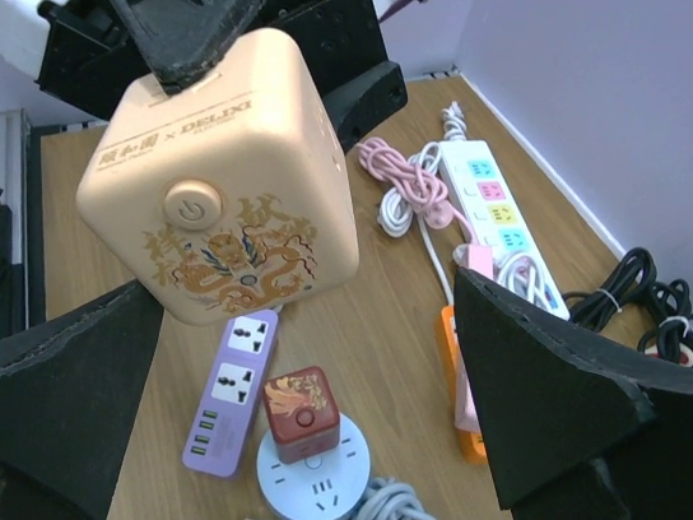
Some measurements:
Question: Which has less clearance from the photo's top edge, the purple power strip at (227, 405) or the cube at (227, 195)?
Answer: the cube

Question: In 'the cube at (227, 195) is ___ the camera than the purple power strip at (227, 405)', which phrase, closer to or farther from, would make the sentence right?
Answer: closer to

